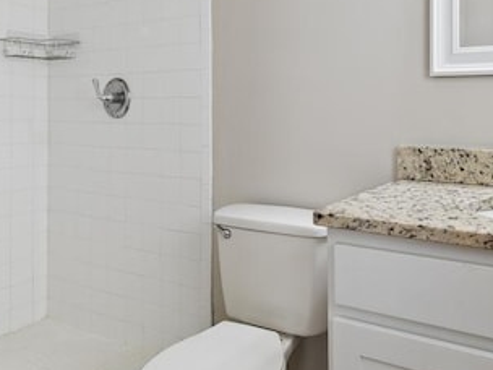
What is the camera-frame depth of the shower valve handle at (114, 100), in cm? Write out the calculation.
Opposite edges: (114, 77), (114, 119)
Actual span across the view ≈ 17.2 cm
Span in the image = 119 − 77 = 42 px
Focal length ≈ 530 px
Depth = focal length × actual span ÷ span in the image = 530 × 17.2 ÷ 42 = 217.0 cm
